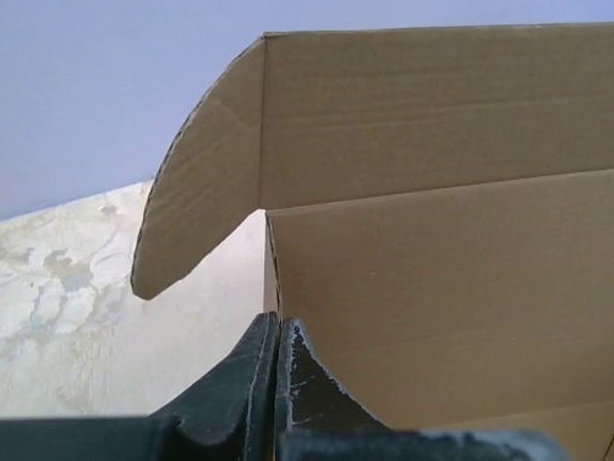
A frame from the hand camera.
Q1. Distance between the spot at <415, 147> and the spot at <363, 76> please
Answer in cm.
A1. 3.3 centimeters

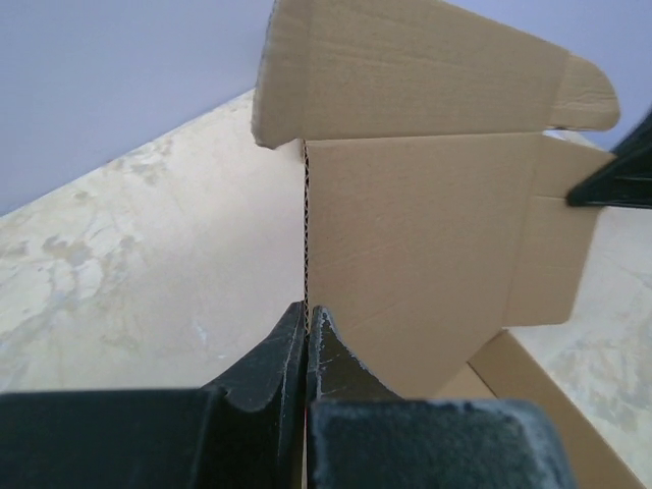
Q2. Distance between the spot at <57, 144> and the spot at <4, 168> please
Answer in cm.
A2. 5.1 centimeters

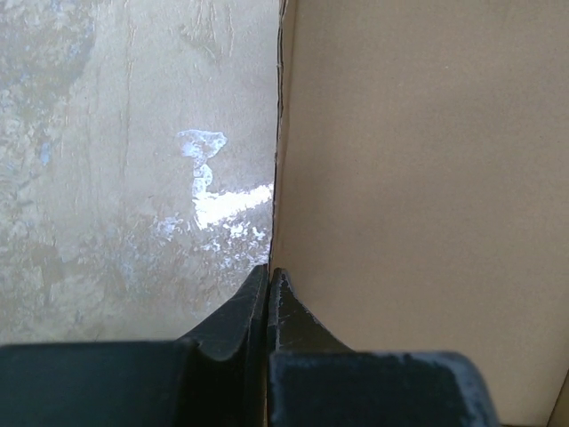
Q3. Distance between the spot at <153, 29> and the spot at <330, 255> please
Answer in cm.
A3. 18.0 centimeters

